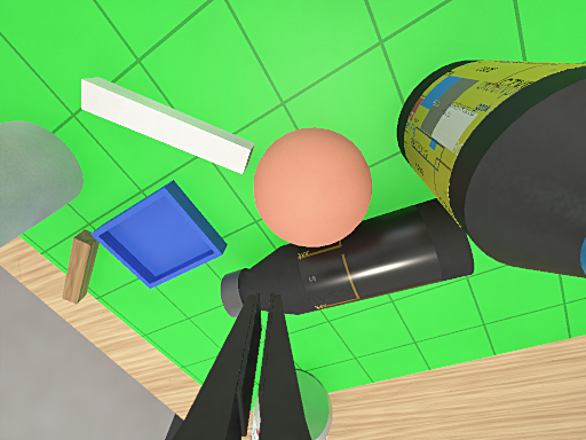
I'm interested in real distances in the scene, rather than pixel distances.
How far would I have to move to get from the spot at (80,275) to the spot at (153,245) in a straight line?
About 64 millimetres.

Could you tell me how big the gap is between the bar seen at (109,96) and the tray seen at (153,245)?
About 27 millimetres.

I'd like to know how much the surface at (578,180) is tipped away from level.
About 57°.

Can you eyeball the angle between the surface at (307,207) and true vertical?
About 81°.

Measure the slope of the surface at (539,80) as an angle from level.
About 89°.

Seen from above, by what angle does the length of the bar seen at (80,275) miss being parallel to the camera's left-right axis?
About 60°.

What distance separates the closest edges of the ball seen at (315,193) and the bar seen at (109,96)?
About 10 millimetres.

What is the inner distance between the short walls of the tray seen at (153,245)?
About 61 millimetres.

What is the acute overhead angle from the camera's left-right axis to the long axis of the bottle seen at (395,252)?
About 23°.

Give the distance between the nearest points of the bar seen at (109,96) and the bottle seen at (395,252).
About 50 millimetres.

